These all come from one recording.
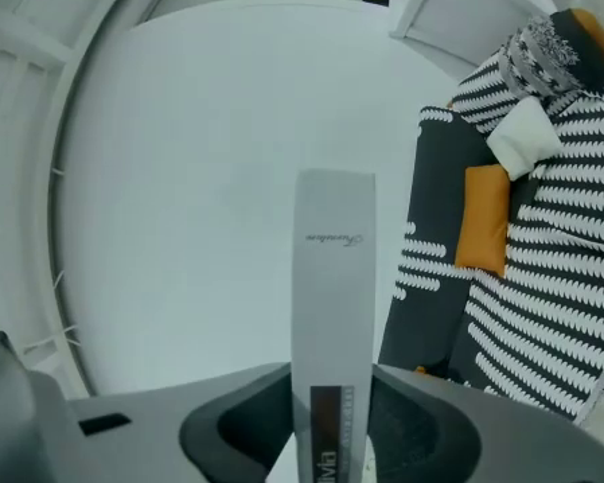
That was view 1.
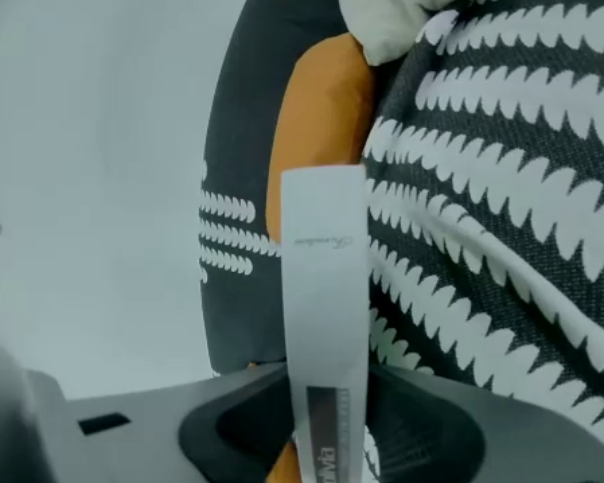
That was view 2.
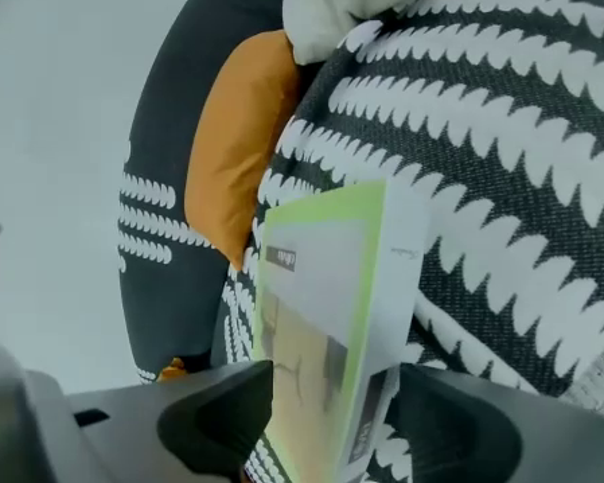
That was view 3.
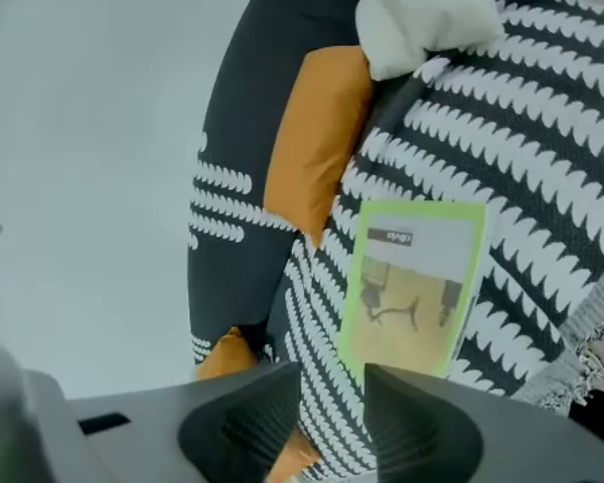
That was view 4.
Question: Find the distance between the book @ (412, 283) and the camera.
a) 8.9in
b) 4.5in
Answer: a

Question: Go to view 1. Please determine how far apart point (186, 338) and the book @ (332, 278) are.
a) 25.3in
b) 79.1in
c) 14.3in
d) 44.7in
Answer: d

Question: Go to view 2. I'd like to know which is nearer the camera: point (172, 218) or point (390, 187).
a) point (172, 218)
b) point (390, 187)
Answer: b

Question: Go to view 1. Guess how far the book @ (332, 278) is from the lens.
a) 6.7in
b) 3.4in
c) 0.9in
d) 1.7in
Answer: b

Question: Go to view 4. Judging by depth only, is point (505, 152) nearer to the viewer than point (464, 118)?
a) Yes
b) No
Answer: a

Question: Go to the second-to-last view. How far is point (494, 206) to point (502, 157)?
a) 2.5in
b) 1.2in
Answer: b

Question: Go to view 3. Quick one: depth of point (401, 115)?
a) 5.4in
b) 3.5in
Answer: a

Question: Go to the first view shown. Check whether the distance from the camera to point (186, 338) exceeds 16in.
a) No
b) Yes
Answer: b

